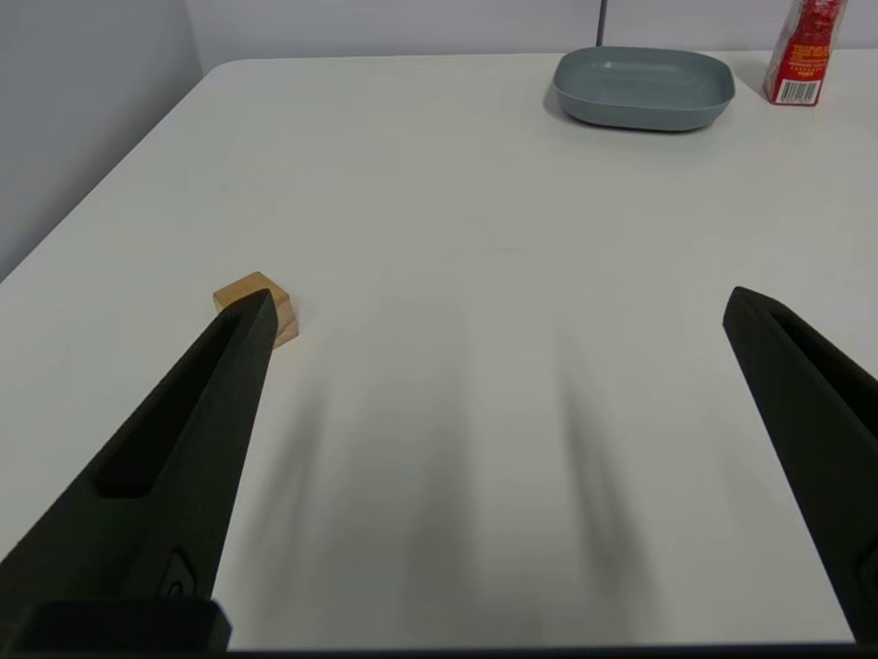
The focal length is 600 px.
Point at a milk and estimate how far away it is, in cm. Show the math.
Location: (804, 48)
Endpoints: (778, 39), (829, 54)
Size in the image = sqrt((829 - 778)^2 + (54 - 39)^2) = 53 px
Real size: about 3.8 cm
Distance = focal length * real size / size in the image = 600 * 3.8 / 53 = 43.0 cm
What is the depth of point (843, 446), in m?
0.085
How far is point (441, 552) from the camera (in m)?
0.201
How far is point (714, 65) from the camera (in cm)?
48.2
